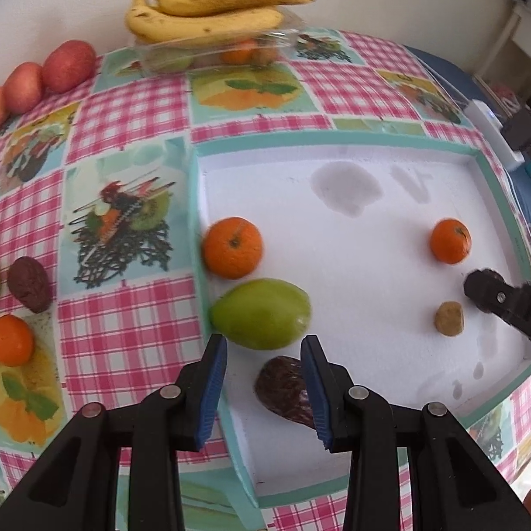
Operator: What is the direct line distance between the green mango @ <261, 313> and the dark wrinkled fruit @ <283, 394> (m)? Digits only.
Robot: 0.043
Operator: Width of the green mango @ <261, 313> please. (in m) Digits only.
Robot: 0.037
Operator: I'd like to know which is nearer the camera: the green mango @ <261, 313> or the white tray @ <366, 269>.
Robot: green mango
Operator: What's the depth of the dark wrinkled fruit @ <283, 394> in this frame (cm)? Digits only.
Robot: 12.5
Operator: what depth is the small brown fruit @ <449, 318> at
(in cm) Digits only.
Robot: 15.0
